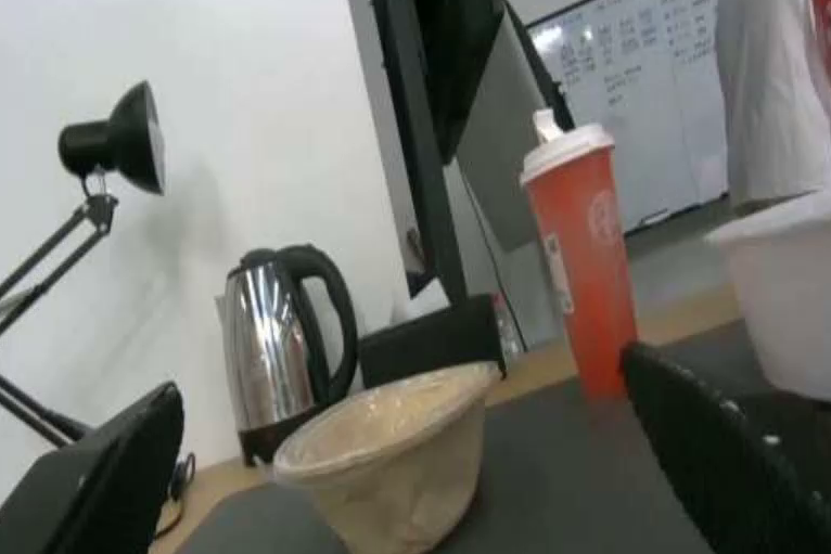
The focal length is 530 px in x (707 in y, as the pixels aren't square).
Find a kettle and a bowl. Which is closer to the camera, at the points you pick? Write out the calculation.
Kettle: pixel (280, 384), depth ≈ 77.0 cm
Bowl: pixel (388, 463), depth ≈ 29.0 cm
Comparison: 29.0 < 77.0
Closer to the camera: bowl
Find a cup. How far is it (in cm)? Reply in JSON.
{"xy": [566, 178], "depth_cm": 47.7}
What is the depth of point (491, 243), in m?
2.872
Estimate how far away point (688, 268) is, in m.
2.941
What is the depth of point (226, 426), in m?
0.934
